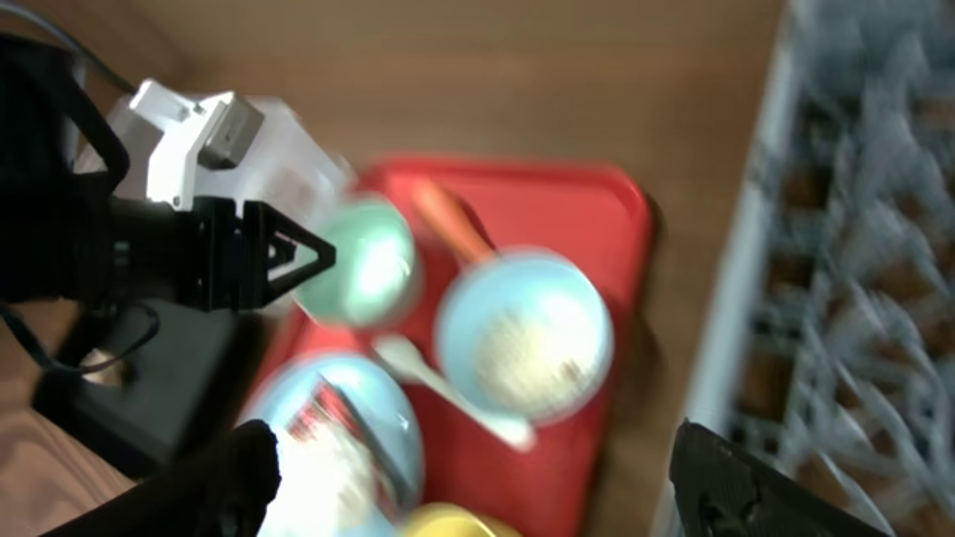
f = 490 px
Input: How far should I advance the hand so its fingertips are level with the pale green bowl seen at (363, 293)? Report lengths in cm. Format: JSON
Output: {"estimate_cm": 31.7}
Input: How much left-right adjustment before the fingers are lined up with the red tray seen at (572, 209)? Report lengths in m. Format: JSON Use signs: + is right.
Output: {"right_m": 0.082}
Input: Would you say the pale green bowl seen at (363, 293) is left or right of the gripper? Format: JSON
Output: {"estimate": "left"}
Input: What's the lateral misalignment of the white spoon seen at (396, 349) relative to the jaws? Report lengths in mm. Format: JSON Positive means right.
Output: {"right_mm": -66}
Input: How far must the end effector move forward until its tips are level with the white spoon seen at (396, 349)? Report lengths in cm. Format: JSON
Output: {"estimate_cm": 27.0}
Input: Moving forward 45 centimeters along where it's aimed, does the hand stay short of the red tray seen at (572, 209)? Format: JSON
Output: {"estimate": false}
